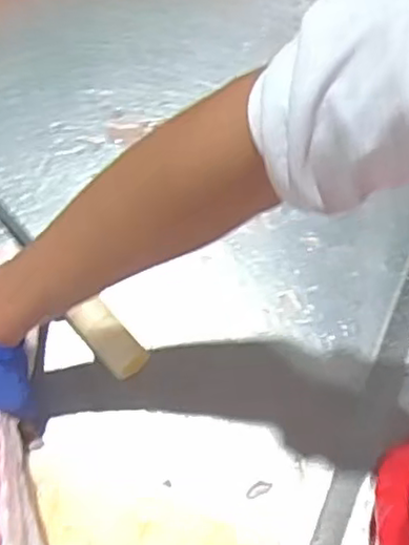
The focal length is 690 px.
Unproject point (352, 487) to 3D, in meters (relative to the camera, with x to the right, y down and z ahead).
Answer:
(0.124, 0.181, 0.572)

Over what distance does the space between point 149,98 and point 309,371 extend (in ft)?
1.13

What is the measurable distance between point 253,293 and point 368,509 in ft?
0.72

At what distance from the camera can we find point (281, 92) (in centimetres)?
34.6

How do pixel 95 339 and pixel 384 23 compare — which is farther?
pixel 95 339

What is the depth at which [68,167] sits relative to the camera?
726 millimetres

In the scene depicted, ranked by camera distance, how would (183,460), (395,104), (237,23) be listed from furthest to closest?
(237,23) → (183,460) → (395,104)

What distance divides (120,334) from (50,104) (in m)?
0.29

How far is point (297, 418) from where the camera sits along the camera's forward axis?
2.003 ft

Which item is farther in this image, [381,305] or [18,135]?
[18,135]

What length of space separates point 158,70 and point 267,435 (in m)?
0.42

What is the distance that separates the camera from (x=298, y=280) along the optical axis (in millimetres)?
673

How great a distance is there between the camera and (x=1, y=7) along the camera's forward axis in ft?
2.68

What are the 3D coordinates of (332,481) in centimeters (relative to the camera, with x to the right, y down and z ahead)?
(10.9, 17.8, 57.9)

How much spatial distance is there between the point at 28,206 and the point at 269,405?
0.31m

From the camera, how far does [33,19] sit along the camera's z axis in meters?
0.80

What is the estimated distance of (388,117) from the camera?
31.3 centimetres

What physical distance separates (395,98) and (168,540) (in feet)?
1.23

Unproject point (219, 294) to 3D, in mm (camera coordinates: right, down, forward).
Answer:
(14, 22, 657)

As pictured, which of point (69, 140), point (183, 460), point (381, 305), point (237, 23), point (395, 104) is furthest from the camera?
point (237, 23)

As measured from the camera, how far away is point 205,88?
0.78 m

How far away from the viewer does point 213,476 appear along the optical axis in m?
0.58

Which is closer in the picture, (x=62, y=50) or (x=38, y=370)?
(x=38, y=370)
